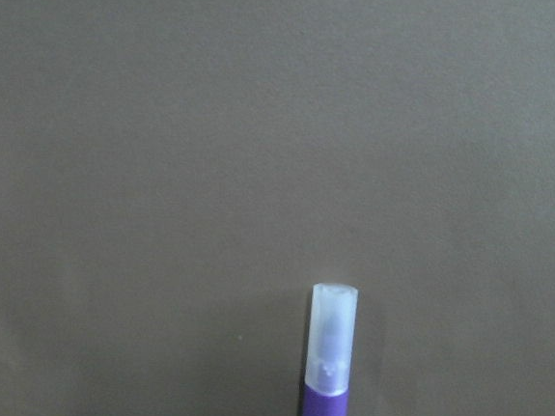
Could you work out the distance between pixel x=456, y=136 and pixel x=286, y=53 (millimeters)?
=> 67
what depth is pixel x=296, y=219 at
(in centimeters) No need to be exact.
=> 16
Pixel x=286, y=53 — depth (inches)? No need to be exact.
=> 6
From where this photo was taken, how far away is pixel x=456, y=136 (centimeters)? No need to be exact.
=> 16
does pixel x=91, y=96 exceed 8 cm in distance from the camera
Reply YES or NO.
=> YES
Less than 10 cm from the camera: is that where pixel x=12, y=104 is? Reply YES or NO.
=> NO
